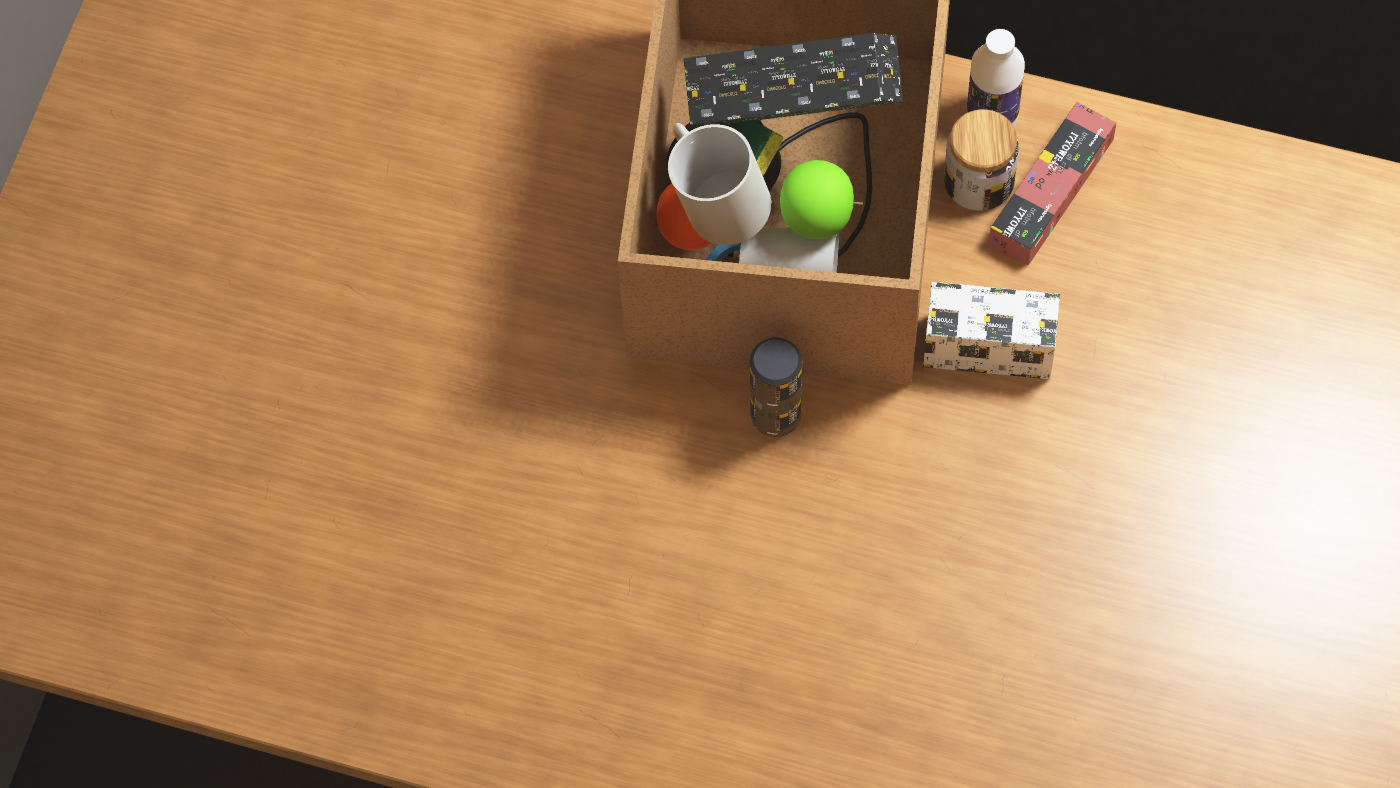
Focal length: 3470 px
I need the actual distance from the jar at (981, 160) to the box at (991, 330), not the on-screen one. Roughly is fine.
About 0.2 m
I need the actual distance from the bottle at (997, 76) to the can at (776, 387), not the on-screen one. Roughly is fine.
About 0.4 m
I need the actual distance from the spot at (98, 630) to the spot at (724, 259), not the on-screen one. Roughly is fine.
About 0.8 m
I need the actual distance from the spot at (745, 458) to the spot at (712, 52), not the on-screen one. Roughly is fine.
About 0.5 m
